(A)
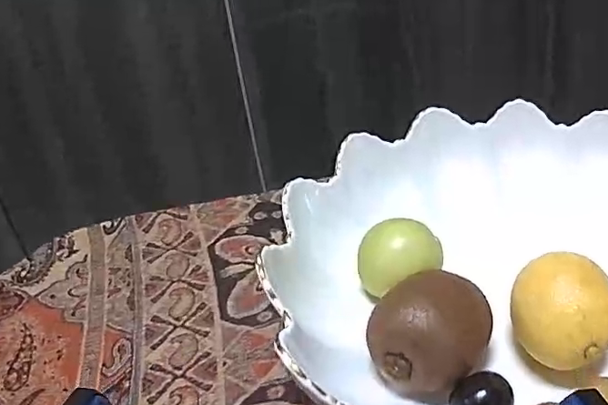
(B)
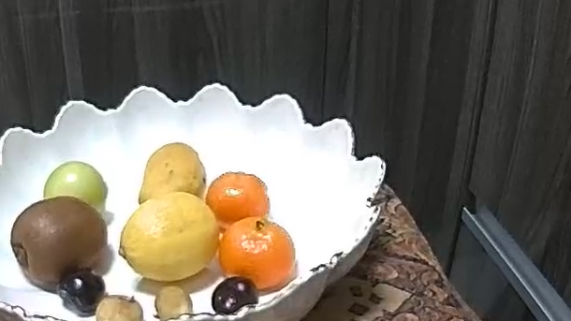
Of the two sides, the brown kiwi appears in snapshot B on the left.
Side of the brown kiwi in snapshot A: right.
